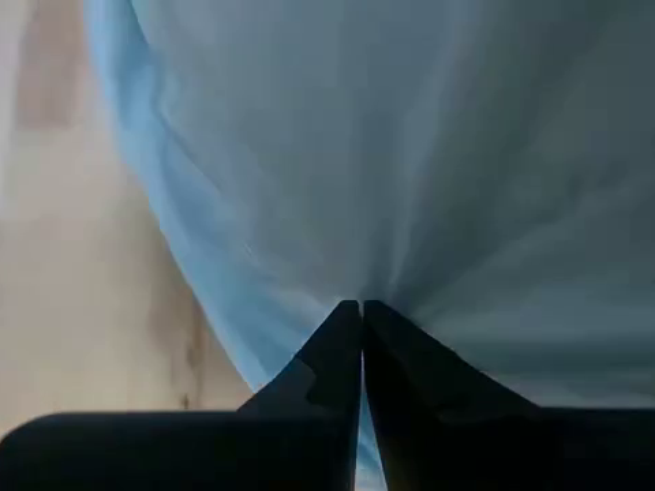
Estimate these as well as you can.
Which is further into the scene, the spot at pixel column 251, row 426 or the spot at pixel column 66, row 138?
The spot at pixel column 66, row 138.

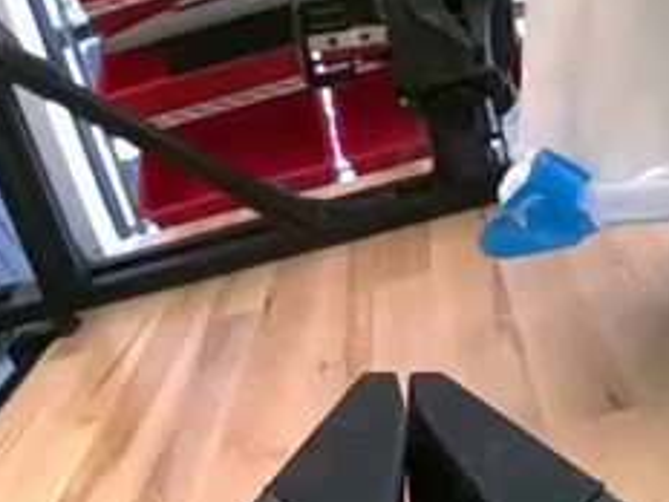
Which is further into the scene, the spot at pixel column 145, row 30 or the spot at pixel column 1, row 38?
The spot at pixel column 145, row 30.

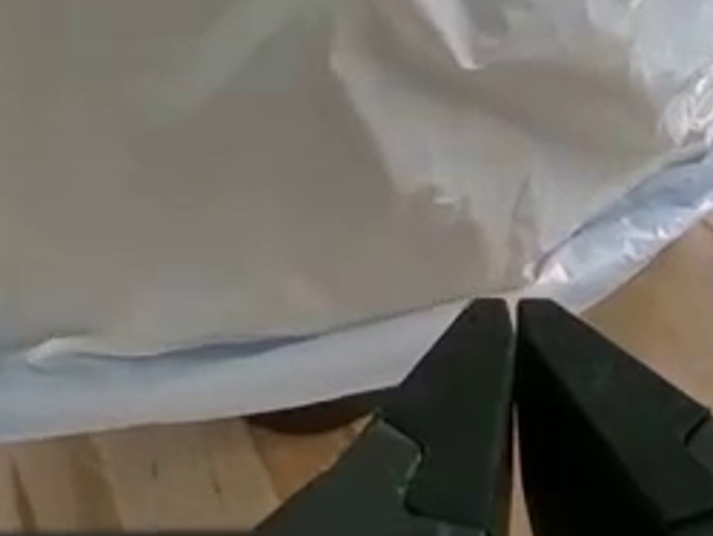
Which is further into the scene, the spot at pixel column 333, row 207 or the spot at pixel column 657, row 425?
The spot at pixel column 333, row 207.

